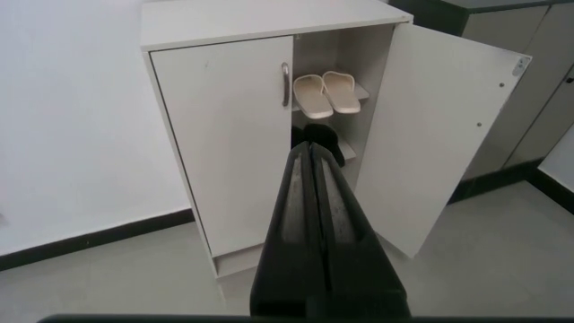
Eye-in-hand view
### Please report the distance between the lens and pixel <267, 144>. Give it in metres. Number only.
0.737

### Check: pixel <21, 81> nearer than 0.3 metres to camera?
no

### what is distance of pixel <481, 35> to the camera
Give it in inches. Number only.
30.0

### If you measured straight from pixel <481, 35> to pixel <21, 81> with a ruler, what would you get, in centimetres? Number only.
120.6

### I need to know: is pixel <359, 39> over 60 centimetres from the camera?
yes

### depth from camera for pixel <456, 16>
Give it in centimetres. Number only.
73.6

